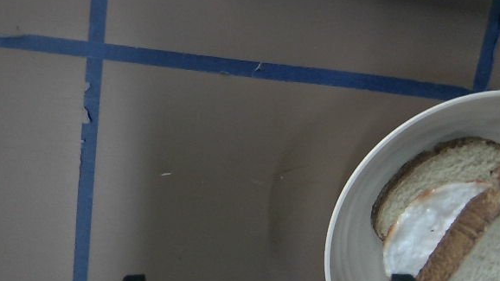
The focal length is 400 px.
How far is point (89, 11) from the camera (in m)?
0.240
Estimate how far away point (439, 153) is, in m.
0.245
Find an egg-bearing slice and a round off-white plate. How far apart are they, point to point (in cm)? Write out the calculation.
Egg-bearing slice: at (426, 222), depth ≈ 24.4 cm
Round off-white plate: at (348, 261), depth ≈ 25.7 cm
Offset across the image ≈ 5.2 cm
Depth offset = 25.7 - 24.4 = 1.3 cm
Straight-line distance = sqrt(offset across the image^2 + depth offset^2) = sqrt(5.2^2 + 1.3^2) = 5.4 cm
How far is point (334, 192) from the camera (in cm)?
26.5
